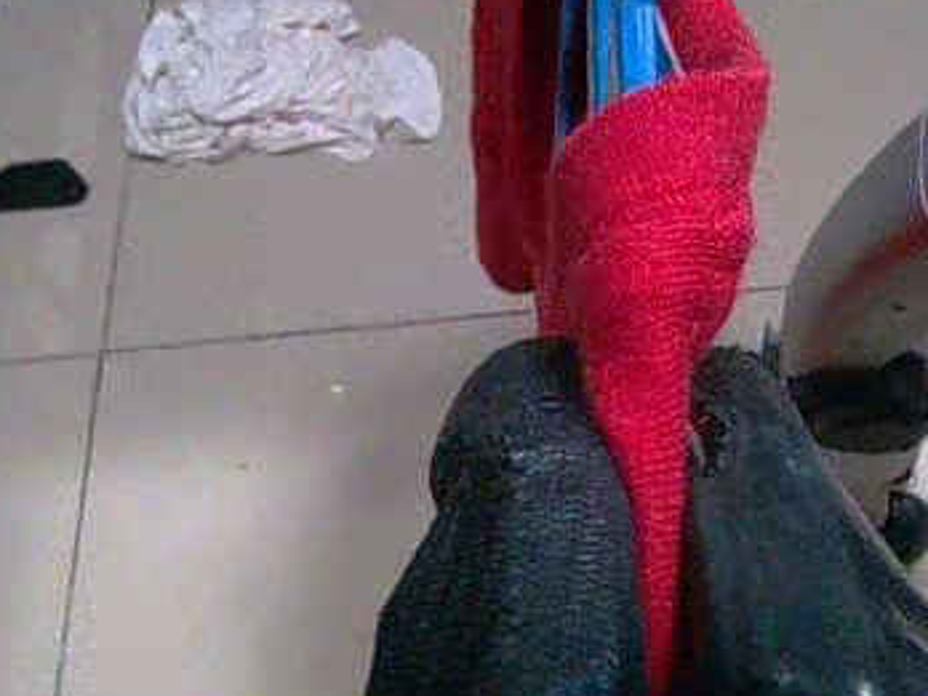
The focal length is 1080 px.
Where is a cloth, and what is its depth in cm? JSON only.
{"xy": [246, 68], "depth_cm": 119.2}
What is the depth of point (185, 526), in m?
0.960
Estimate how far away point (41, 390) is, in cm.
103.2
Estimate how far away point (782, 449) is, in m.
0.073
